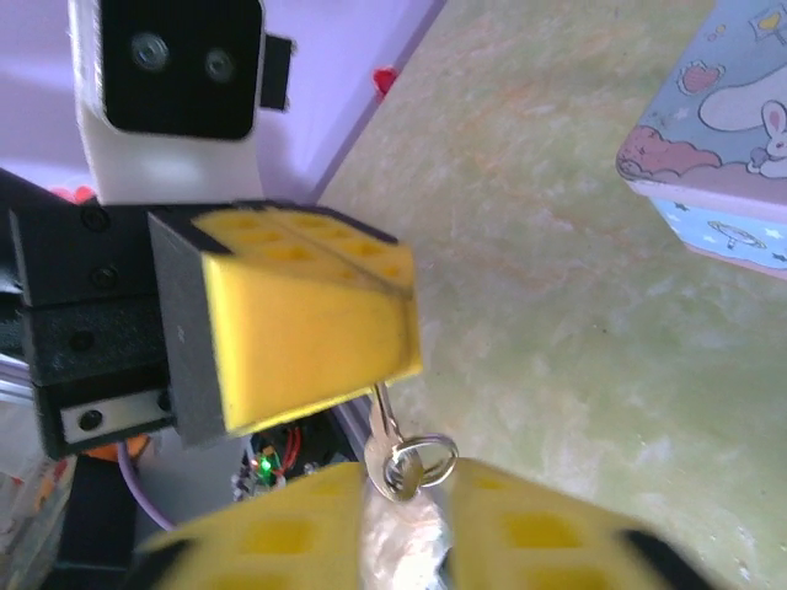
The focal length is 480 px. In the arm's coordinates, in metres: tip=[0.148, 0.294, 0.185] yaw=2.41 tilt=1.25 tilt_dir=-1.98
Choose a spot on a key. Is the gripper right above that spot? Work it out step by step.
Key: at (387, 424)
Where the gripper would land: (406, 483)
Error right in the image ≈ -0.001 m
Error up in the image ≈ 0.011 m
Image right, in the arm's axes = (cos(yaw), sin(yaw)) = (cos(2.41), sin(2.41)) = (-0.744, 0.668)
Image up, in the arm's axes = (-sin(yaw), cos(yaw)) = (-0.668, -0.744)
Move = error right * image right + error up * image up = -0.001 * (-0.744, 0.668) + 0.011 * (-0.668, -0.744) = (-0.007, -0.009) m
Target = tip + move = (0.148, 0.294) + (-0.007, -0.009) = (0.141, 0.285) m
Length of the move = sqrt((-0.007)^2 + (-0.009)^2) = 0.011 m
Lined up (within 0.02 m)? 0.011 < 0.02, so yes
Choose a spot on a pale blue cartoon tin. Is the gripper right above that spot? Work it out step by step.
Pale blue cartoon tin: at (726, 148)
Where the gripper would land: (406, 483)
Error right in the image ≈ 0.081 m
Error up in the image ≈ 0.124 m
Image right, in the arm's axes = (cos(yaw), sin(yaw)) = (cos(2.41), sin(2.41)) = (-0.744, 0.668)
Image up, in the arm's axes = (-sin(yaw), cos(yaw)) = (-0.668, -0.744)
Move = error right * image right + error up * image up = 0.081 * (-0.744, 0.668) + 0.124 * (-0.668, -0.744) = (-0.143, -0.038) m
Target = tip + move = (0.148, 0.294) + (-0.143, -0.038) = (0.005, 0.256) m
Length of the move = sqrt((-0.143)^2 + (-0.038)^2) = 0.148 m
Lined up (within 0.02 m)? 0.148 >= 0.02, so no
